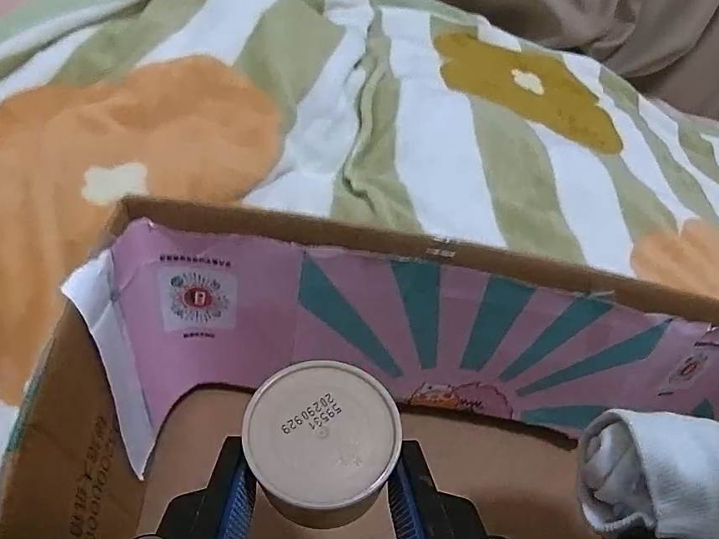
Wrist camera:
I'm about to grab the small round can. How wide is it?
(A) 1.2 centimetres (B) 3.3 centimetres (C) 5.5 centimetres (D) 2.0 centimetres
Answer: (B)
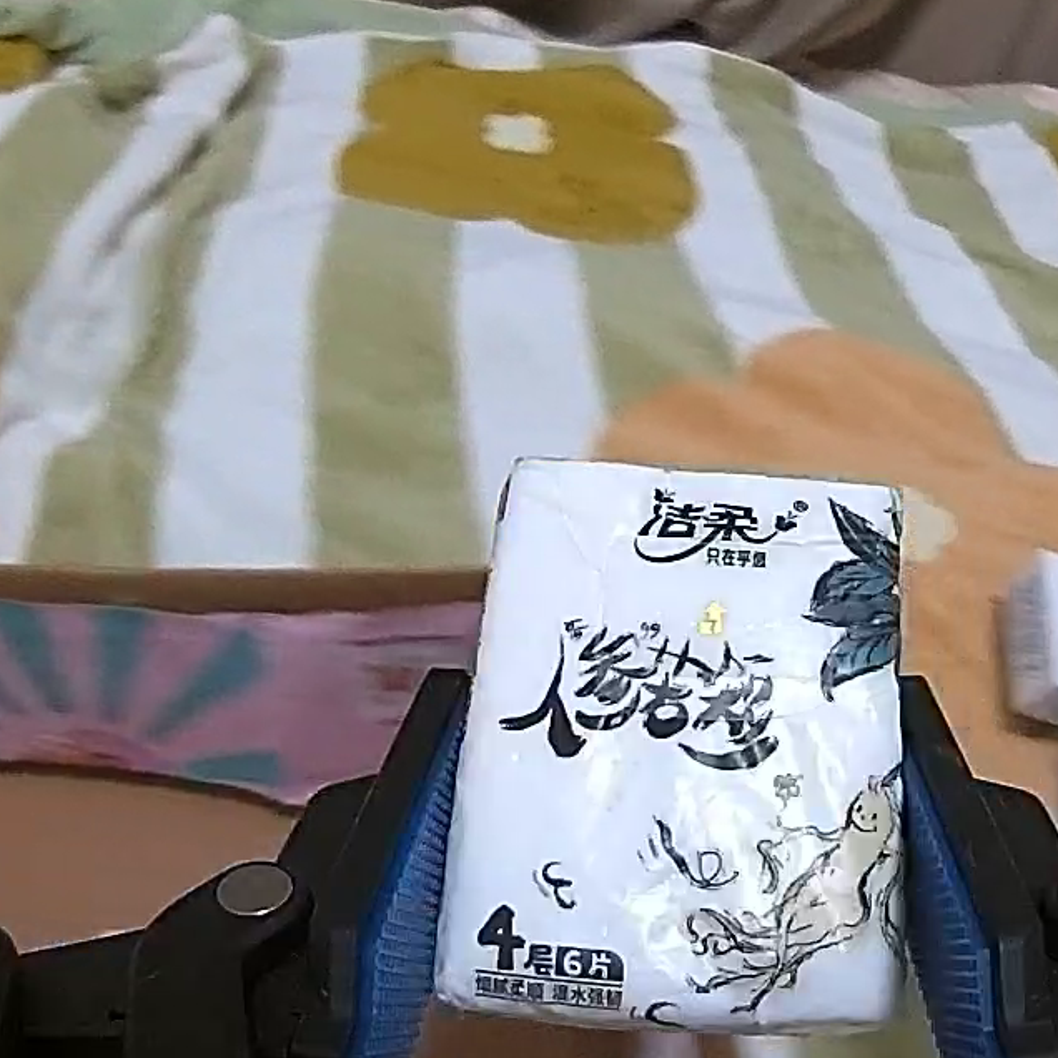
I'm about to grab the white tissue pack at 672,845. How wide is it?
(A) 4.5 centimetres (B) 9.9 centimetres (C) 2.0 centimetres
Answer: (A)
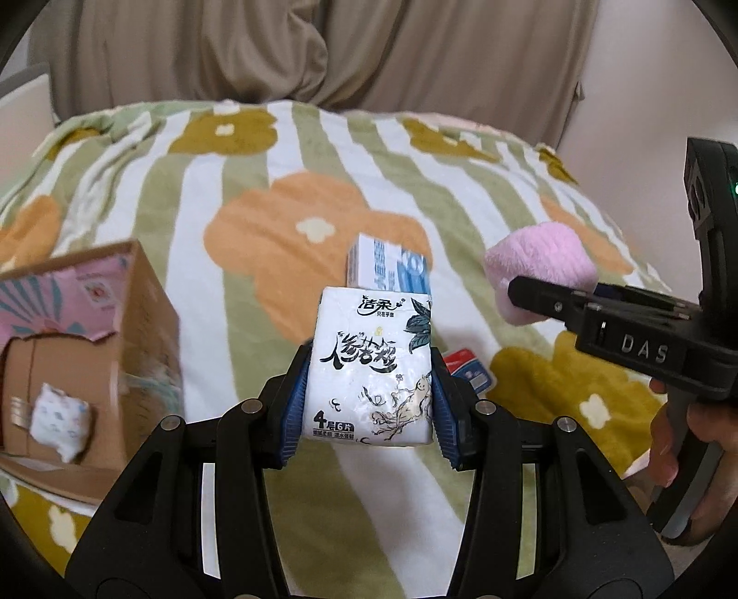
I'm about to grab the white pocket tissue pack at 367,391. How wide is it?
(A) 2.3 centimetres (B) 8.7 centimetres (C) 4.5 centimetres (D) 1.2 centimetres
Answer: (C)
